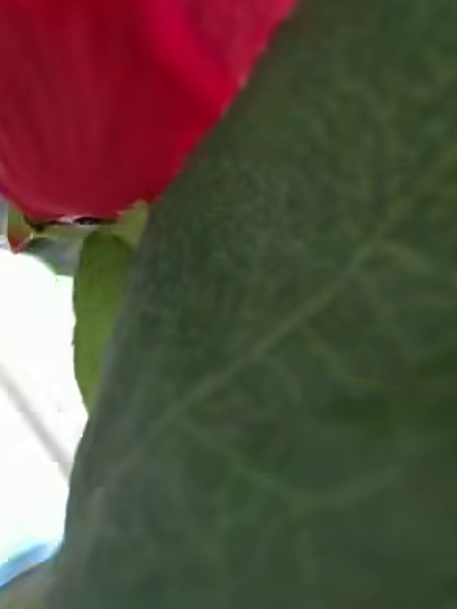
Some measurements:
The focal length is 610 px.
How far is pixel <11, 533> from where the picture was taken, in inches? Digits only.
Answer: 21.7
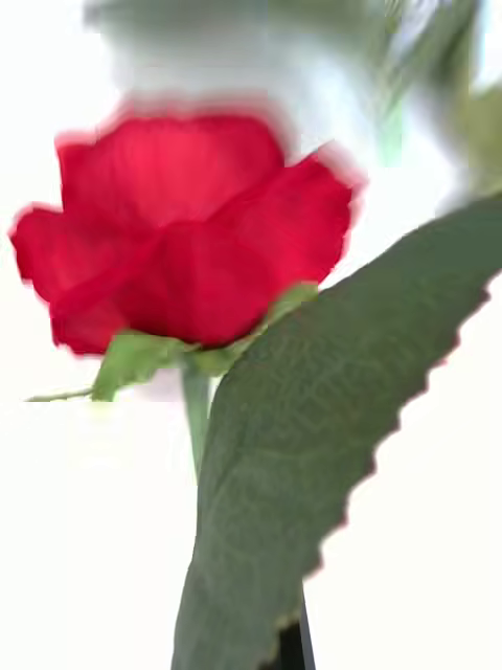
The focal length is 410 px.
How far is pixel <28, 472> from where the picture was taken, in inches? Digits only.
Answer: 5.9
